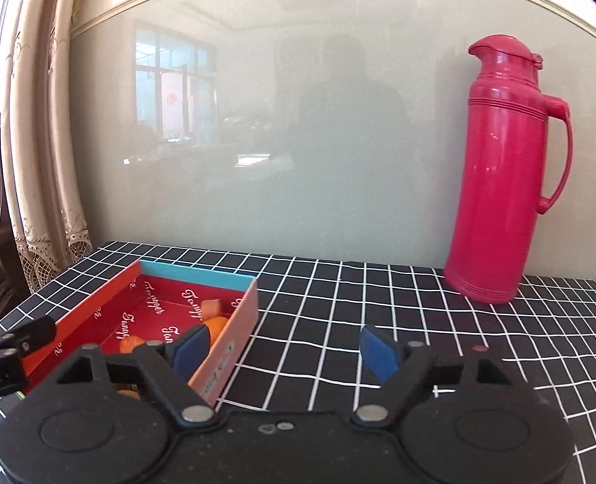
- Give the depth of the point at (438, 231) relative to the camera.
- About 46.2cm.
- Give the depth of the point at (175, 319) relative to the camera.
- About 32.3cm.
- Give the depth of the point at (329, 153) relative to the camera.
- About 45.9cm.
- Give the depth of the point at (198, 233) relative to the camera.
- About 56.0cm.
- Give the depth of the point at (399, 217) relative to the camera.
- About 47.0cm.
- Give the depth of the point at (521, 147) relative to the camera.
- About 28.3cm.
